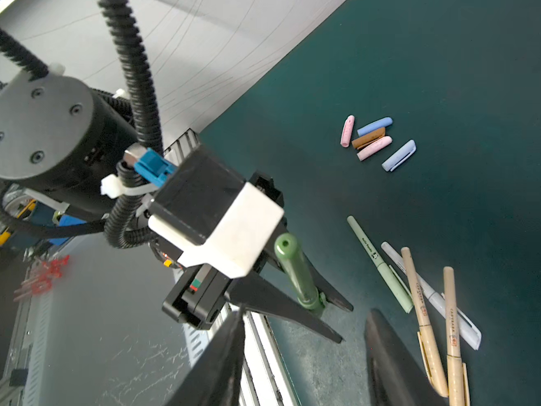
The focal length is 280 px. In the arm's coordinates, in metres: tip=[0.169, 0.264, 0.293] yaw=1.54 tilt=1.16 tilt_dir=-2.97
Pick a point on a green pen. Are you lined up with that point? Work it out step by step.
Green pen: at (398, 288)
Where the gripper would land if it went straight down: (411, 369)
Gap right in the picture ~ 0.005 m (measured in the arm's xy plane; from this camera angle, the point appears left of the landing spot)
Gap up in the picture ~ 0.075 m
Picture right, in the arm's axes = (cos(yaw), sin(yaw)) = (cos(1.54), sin(1.54)) = (0.031, 1.000)
Picture up, in the arm's axes = (-sin(yaw), cos(yaw)) = (-1.000, 0.031)
Move = gap right * picture right + gap up * picture up = 0.005 * (0.031, 1.000) + 0.075 * (-1.000, 0.031) = (-0.075, 0.007) m
Target = tip + move = (0.169, 0.264) + (-0.075, 0.007) = (0.094, 0.271) m
Distance to move = sqrt((-0.075)**2 + 0.007**2) = 0.075 m
Lined up (within 0.02 m)? 0.075 >= 0.02, so no
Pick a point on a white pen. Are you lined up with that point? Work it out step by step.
White pen: at (469, 332)
Where the gripper would land if it went straight down: (411, 369)
Gap right in the picture ~ 0.065 m
Gap up in the picture ~ 0.026 m
Picture right, in the arm's axes = (cos(yaw), sin(yaw)) = (cos(1.54), sin(1.54)) = (0.031, 1.000)
Picture up, in the arm's axes = (-sin(yaw), cos(yaw)) = (-1.000, 0.031)
Move = gap right * picture right + gap up * picture up = 0.065 * (0.031, 1.000) + 0.026 * (-1.000, 0.031) = (-0.024, 0.066) m
Target = tip + move = (0.169, 0.264) + (-0.024, 0.066) = (0.145, 0.330) m
Distance to move = sqrt((-0.024)**2 + 0.066**2) = 0.070 m
Lined up (within 0.02 m)? 0.070 >= 0.02, so no
